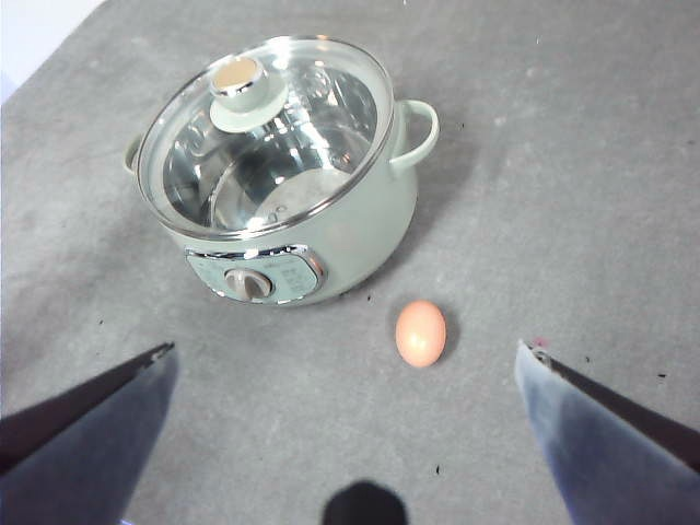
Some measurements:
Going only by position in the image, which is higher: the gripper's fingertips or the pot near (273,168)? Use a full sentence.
In the image, the pot near (273,168) appears higher than the gripper's fingertips.
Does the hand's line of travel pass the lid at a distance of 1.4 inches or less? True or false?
false
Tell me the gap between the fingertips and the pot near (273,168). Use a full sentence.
The gap from the gripper tips to the pot is around 17.5 inches.
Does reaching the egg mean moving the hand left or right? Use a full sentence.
To bring the tool in line with the egg, nudge it right.
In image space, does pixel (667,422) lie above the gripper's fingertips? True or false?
False.
